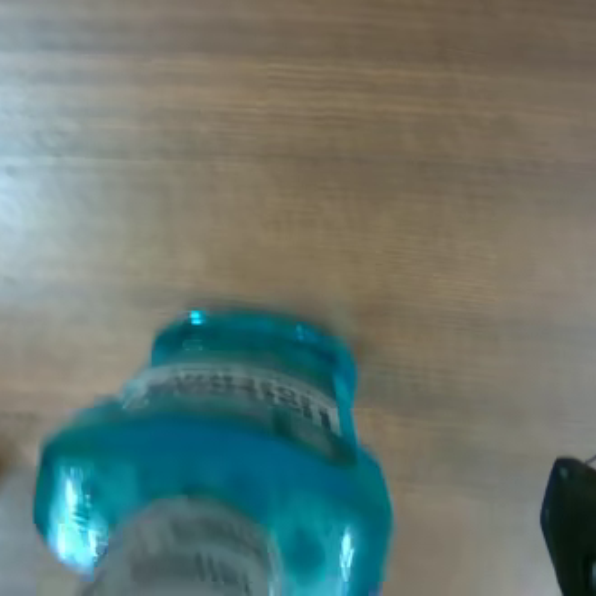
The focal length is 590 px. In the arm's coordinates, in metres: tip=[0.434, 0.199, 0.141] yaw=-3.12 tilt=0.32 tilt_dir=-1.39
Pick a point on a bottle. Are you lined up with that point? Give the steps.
Bottle: pixel (214, 490)
Where the gripper would land: (269, 416)
Gap right in the picture ≈ -0.009 m
Gap up in the picture ≈ -0.009 m
Picture right, in the arm's axes = (cos(yaw), sin(yaw)) = (cos(-3.12), sin(-3.12)) = (-1.000, -0.022)
Picture up, in the arm's axes = (-sin(yaw), cos(yaw)) = (0.022, -1.000)
Move = gap right × picture right + gap up × picture up = -0.009 × (-1.000, -0.022) + (-0.009) × (0.022, -1.000) = (0.009, 0.009) m
Target = tip + move = (0.434, 0.199) + (0.009, 0.009) = (0.443, 0.208) m
Length of the move = √(0.009² + 0.009²) = 0.013 m
Lined up (within 0.02 m)? 0.013 < 0.02, so yes
